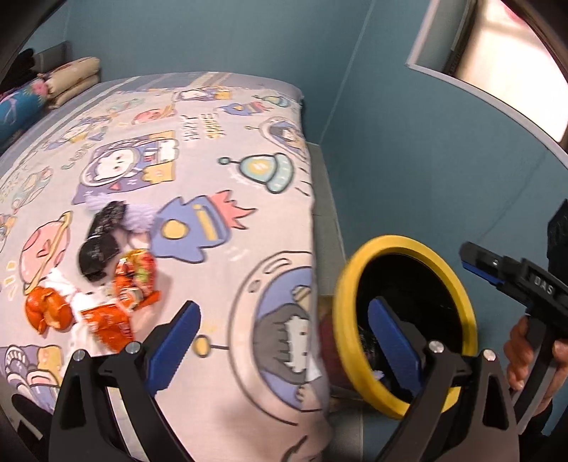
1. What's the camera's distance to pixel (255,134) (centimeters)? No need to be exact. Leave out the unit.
56
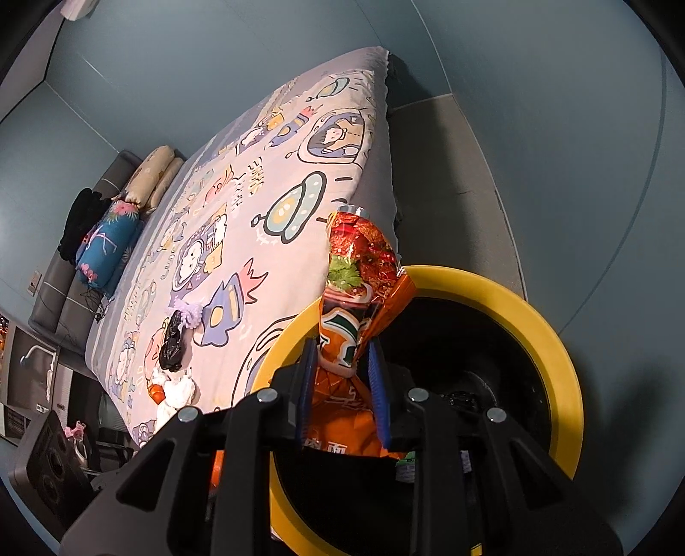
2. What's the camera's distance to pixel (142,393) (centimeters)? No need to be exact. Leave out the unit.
48
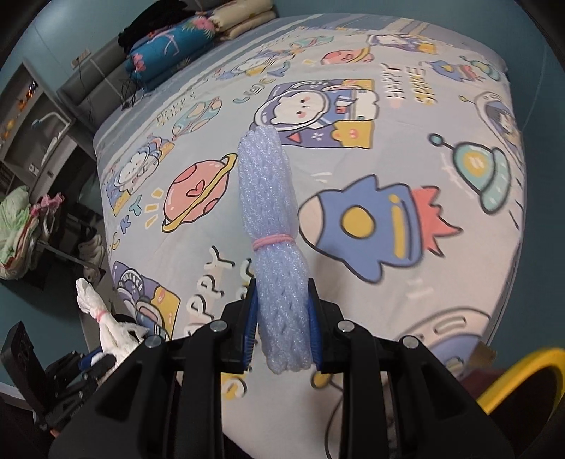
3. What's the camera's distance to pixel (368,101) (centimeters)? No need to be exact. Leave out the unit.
35
